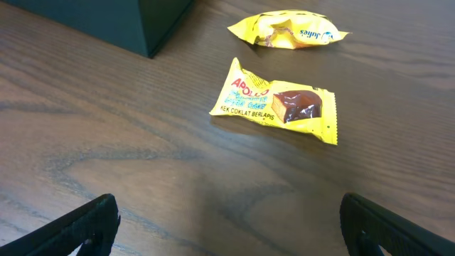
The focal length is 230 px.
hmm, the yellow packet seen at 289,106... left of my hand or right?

Right.

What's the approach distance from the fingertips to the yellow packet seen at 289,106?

4.4 in.

